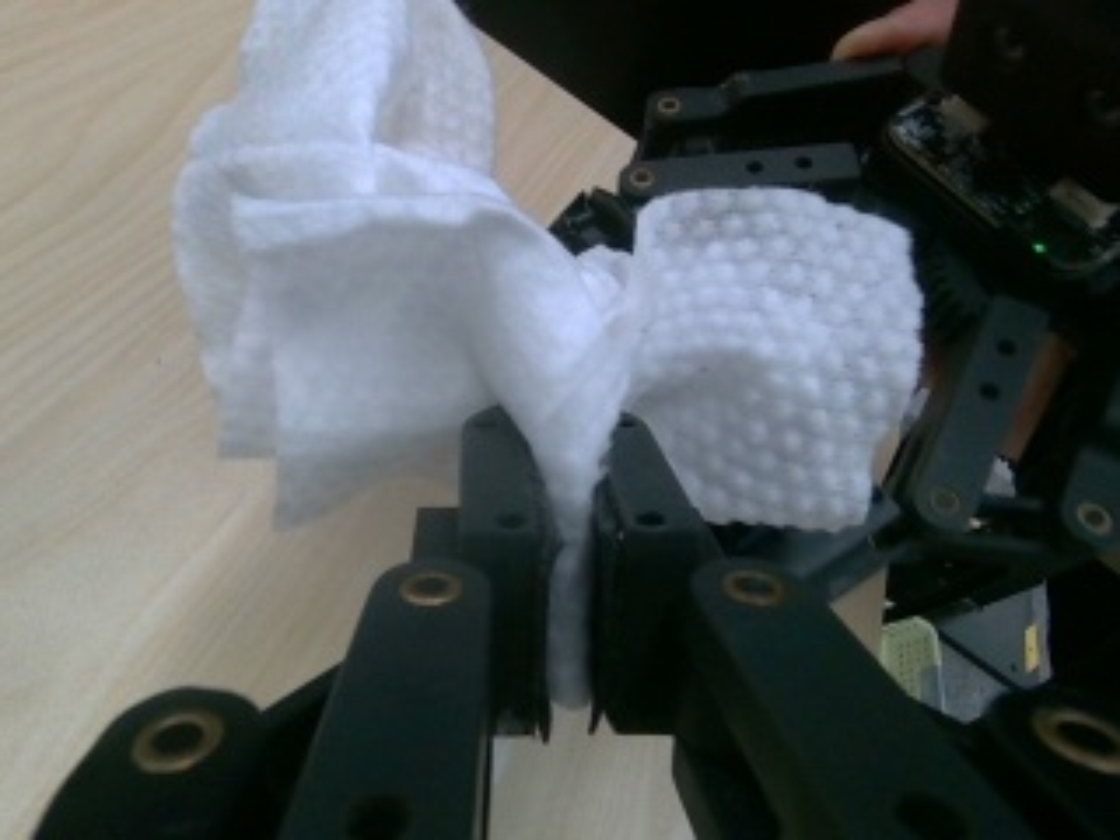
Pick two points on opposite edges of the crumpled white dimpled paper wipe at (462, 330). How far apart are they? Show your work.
True size ≈ 10.3 cm
Endpoints: (177, 188), (850, 524)
Size in the image = √((850 - 177)² + (524 - 188)²) = 752 px
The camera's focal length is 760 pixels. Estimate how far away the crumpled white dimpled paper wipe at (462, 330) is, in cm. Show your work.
Depth = focal length · true size / size in the image = 760 · 10.3 / 752 = 10.4 cm
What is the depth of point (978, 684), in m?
1.27
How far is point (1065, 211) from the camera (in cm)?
13.4
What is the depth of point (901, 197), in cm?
15.1
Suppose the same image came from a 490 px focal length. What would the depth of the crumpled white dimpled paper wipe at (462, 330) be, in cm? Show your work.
Depth = focal length · true size / size in the image = 490 · 10.3 / 752 = 6.7 cm
